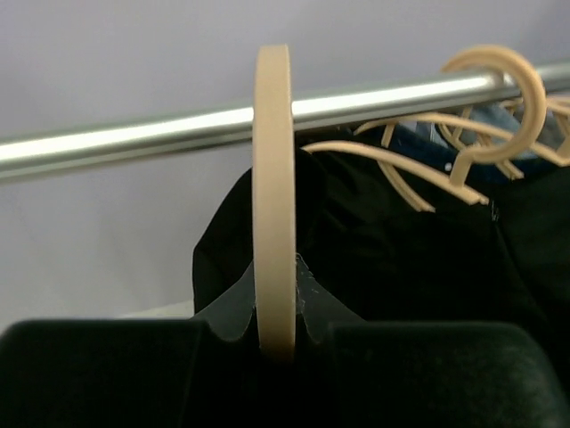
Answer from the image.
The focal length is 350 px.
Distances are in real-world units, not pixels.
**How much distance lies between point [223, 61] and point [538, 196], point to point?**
about 13.7 inches

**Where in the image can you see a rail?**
[134, 139]

